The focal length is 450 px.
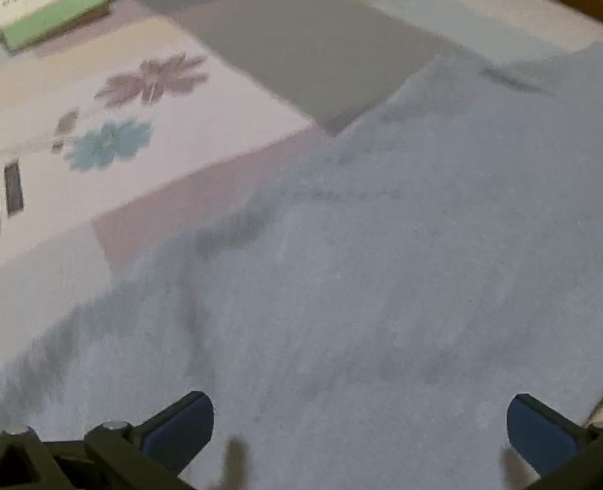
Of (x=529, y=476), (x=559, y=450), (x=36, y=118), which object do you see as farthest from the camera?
(x=36, y=118)

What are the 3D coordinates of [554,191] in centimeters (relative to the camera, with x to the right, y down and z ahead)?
(16.9, -4.0, 27.0)

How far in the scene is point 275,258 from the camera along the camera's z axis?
0.746 ft

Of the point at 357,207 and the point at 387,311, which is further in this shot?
the point at 357,207

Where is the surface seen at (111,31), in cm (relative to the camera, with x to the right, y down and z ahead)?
(-25.3, -28.0, 50.6)

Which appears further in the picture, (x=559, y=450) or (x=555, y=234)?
(x=555, y=234)

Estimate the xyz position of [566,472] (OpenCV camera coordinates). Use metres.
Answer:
(0.046, 0.040, 0.062)

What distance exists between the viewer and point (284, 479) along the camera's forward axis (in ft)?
0.504

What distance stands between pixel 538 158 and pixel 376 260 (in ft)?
0.550

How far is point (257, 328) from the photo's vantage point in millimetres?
200

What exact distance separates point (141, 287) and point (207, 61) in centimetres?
28.9

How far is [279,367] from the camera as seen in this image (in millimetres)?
186

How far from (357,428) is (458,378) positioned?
2.00 inches

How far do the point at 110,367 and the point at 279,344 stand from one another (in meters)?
0.078

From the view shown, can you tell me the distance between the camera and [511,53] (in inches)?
18.01

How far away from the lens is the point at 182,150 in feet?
1.016

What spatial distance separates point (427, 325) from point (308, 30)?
391 mm

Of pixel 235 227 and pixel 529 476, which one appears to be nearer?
pixel 529 476

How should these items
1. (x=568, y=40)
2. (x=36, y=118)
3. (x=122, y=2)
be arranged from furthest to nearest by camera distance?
1. (x=122, y=2)
2. (x=568, y=40)
3. (x=36, y=118)

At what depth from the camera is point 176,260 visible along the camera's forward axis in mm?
222

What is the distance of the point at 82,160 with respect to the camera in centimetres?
30.8

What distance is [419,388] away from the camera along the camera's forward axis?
0.178m

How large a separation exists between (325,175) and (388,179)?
3.8cm
